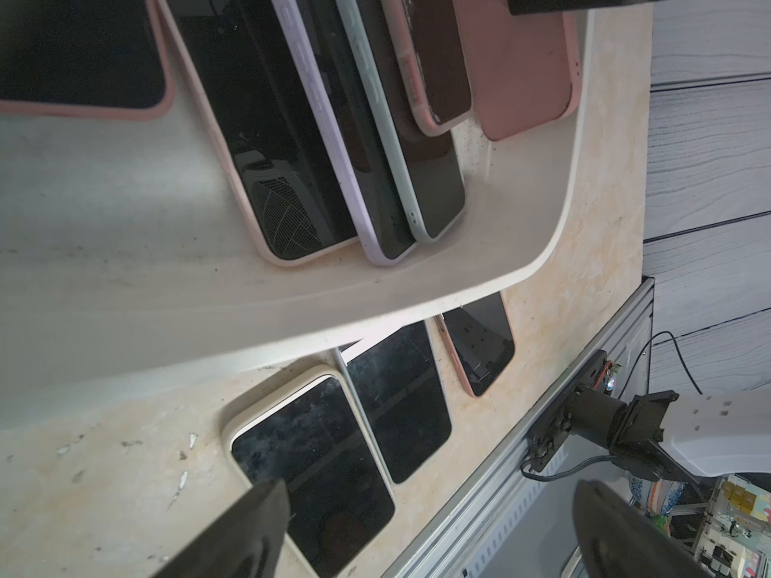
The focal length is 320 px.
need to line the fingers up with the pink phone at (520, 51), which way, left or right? Right.
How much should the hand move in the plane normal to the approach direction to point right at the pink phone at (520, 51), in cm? 6.0 centimeters to the right, then 12.7 centimeters up.
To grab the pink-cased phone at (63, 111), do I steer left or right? Left.
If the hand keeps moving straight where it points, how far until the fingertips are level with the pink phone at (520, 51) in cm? 17.3 centimeters.
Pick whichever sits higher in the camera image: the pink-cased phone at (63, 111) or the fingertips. The pink-cased phone at (63, 111).
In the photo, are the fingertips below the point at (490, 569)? No.
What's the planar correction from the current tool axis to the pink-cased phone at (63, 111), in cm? 12.7 centimeters to the left, then 9.4 centimeters up.
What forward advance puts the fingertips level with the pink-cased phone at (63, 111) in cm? 7.1 centimeters.
